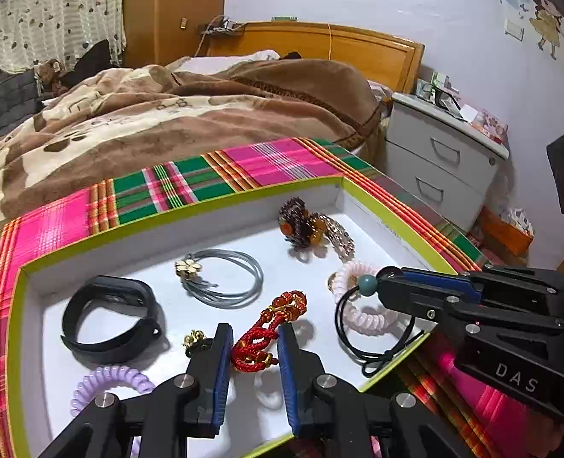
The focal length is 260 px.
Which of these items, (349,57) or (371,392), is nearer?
(371,392)

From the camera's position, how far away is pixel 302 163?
326 mm

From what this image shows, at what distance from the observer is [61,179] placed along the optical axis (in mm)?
359

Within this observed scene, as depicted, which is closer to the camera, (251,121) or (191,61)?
(251,121)

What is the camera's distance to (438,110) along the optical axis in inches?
25.60

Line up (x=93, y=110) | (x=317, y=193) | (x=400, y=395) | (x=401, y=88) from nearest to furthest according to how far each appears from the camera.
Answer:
(x=400, y=395) < (x=317, y=193) < (x=93, y=110) < (x=401, y=88)

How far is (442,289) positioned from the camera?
12.0cm

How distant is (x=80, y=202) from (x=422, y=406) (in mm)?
319

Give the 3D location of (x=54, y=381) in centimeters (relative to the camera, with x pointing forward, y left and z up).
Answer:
(9.0, 13.3, -8.5)

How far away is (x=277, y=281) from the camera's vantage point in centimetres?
17.3

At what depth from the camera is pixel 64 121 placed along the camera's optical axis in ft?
2.074

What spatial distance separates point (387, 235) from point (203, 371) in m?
0.183

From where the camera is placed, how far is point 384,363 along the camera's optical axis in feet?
0.430

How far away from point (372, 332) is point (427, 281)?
4.8 centimetres

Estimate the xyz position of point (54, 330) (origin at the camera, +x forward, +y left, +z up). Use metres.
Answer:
(0.114, 0.150, -0.062)

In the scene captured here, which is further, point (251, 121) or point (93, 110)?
point (93, 110)

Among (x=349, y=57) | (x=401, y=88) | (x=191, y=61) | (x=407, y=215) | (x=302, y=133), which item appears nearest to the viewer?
(x=407, y=215)

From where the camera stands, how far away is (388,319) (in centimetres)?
15.5

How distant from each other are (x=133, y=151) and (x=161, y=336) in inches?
18.09

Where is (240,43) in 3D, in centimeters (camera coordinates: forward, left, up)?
(143.6, 24.0, 127.2)

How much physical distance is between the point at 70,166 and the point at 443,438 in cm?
61.8

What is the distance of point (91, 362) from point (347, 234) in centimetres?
21.1

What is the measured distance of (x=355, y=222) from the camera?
0.240m
